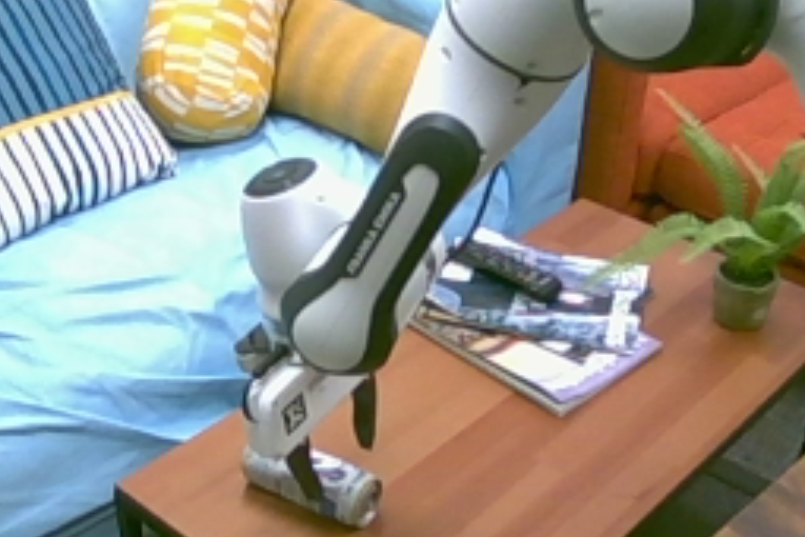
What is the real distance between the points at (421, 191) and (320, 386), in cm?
31.9
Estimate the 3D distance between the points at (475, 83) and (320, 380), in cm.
38.9
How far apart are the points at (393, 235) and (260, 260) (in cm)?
19.2
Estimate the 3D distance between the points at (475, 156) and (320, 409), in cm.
37.4
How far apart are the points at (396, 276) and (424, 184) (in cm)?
8.0
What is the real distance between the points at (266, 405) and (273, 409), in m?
0.007
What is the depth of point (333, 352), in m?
1.00
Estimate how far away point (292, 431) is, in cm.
116.1
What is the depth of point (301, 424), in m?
1.17
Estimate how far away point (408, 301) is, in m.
1.02
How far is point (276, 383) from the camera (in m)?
1.13
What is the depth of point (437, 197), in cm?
91.1
